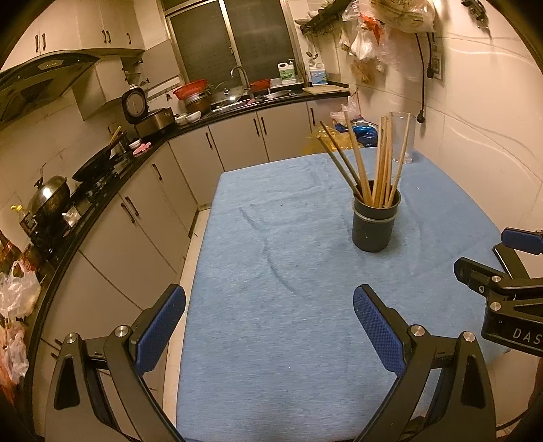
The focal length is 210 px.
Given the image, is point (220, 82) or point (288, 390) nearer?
point (288, 390)

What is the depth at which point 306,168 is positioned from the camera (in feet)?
1.949

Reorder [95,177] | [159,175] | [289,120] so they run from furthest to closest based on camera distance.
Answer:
[289,120] > [159,175] > [95,177]

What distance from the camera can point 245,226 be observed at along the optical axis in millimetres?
455

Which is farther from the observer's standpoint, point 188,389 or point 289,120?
point 289,120

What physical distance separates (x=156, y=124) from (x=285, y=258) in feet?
4.913

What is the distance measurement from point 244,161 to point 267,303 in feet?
4.727

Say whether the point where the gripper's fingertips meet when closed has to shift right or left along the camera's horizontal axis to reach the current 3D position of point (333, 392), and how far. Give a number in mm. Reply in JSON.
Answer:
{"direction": "right", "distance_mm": 80}

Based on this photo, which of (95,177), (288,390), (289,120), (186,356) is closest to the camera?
(288,390)

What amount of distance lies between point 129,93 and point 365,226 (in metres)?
1.825

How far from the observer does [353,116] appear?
1133 mm

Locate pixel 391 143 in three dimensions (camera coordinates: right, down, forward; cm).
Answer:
(20.3, -13.8, 28.5)

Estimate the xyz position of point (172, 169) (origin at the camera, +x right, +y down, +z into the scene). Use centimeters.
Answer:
(-74.8, -43.9, 143.9)

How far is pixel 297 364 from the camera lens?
0.757ft

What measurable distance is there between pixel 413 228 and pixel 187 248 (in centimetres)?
149.1

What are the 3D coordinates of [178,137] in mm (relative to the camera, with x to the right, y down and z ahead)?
(-703, -683, 1388)

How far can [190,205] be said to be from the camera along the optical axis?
66.70 inches

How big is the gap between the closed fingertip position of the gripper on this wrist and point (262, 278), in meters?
0.225

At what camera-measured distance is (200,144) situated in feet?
4.766

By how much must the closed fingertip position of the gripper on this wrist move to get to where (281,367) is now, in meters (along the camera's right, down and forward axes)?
(0.015, 0.152, 0.101)

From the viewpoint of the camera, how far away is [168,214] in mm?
1313

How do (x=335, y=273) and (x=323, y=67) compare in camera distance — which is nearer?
(x=335, y=273)

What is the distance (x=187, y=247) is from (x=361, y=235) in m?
1.427

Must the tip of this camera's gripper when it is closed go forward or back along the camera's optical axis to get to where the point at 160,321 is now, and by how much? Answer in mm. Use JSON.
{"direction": "back", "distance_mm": 53}

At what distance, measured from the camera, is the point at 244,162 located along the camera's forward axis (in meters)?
1.595

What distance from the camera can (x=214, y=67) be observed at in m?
1.511

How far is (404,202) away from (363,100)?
3.438ft
